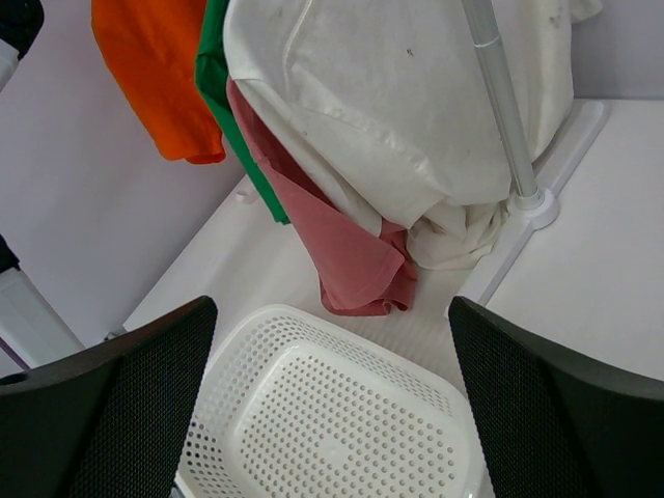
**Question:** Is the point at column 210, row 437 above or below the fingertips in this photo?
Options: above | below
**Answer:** below

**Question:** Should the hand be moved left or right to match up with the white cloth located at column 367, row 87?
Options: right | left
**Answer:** right

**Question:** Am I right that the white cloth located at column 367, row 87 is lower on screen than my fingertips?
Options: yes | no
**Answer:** no

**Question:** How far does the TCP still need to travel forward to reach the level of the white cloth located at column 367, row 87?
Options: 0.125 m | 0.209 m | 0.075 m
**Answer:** 0.209 m

